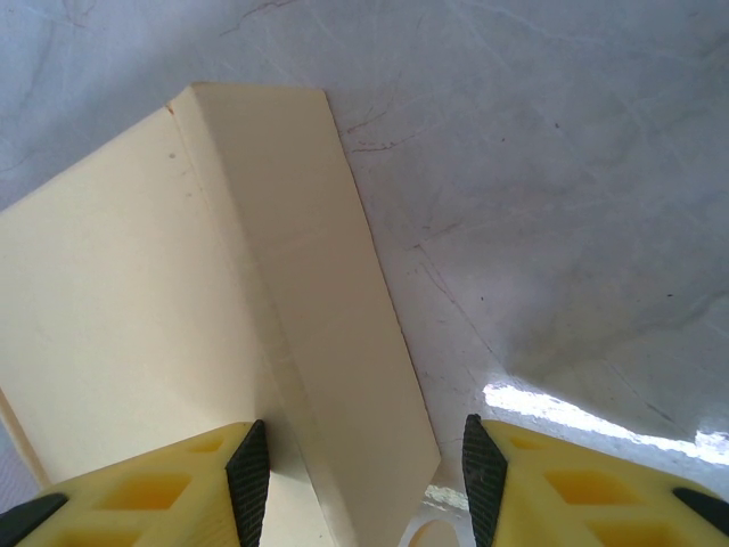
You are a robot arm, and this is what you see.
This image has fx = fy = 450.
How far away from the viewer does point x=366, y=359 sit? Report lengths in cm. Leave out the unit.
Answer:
10.1
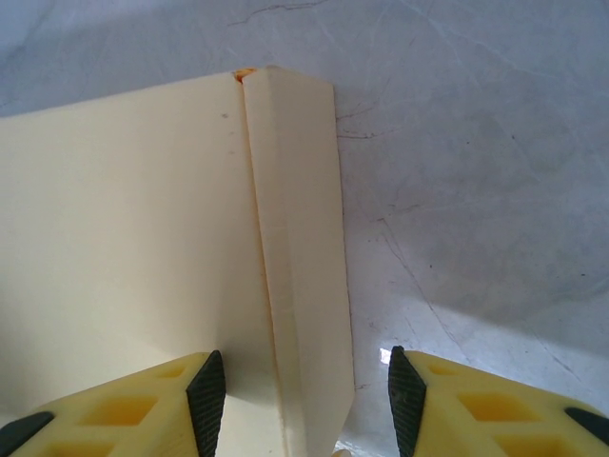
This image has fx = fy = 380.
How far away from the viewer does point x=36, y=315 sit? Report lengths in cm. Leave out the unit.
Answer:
12.1
